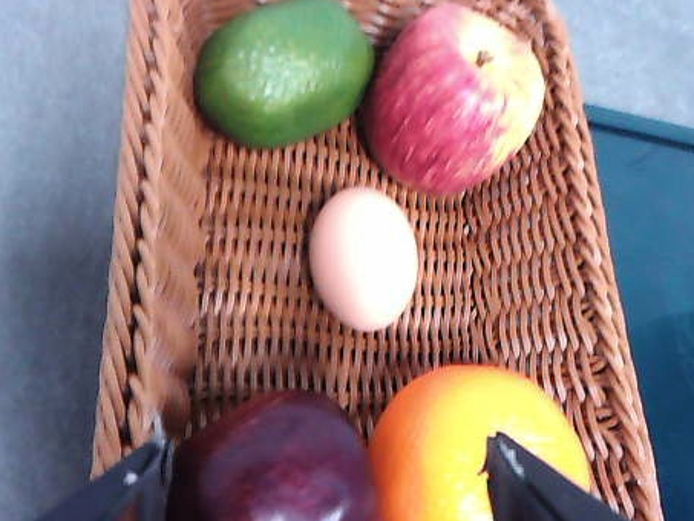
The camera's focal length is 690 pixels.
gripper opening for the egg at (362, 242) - 43 millimetres
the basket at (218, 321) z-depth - 275 millimetres
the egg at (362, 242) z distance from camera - 269 millimetres
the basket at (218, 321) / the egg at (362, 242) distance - 65 millimetres
